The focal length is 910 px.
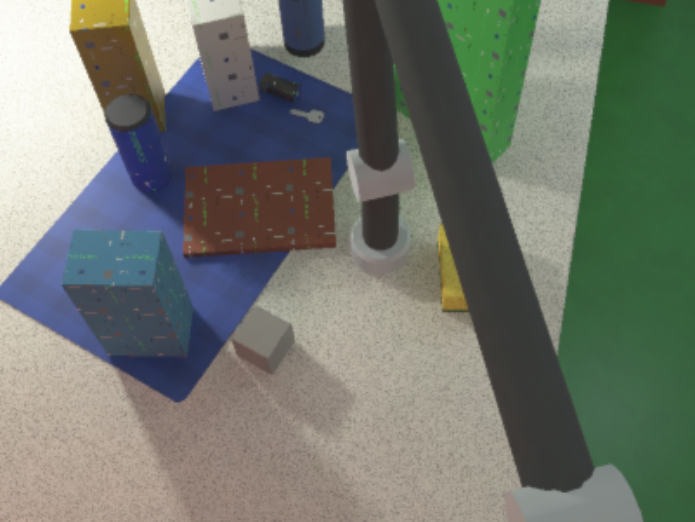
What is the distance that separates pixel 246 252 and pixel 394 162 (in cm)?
25.7

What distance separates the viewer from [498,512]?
937mm

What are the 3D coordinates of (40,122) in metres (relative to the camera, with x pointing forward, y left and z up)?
(1.194, 0.403, 0.183)

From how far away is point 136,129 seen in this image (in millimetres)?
1020

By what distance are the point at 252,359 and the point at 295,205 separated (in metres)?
0.206

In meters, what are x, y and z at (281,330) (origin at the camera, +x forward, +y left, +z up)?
(0.989, 0.071, -0.075)

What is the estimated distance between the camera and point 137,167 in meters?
1.082

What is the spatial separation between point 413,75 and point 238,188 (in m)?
0.567

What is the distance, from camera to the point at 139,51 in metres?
1.050

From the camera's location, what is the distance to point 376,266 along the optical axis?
1.048m

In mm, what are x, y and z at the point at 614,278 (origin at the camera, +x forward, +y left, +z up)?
(1850, -548, -35)

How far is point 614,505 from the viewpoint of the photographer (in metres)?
0.474

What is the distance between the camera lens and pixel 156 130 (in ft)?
3.472

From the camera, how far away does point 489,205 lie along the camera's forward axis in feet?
1.781

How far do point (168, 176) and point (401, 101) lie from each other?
31.0 cm

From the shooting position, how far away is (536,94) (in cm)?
119.2
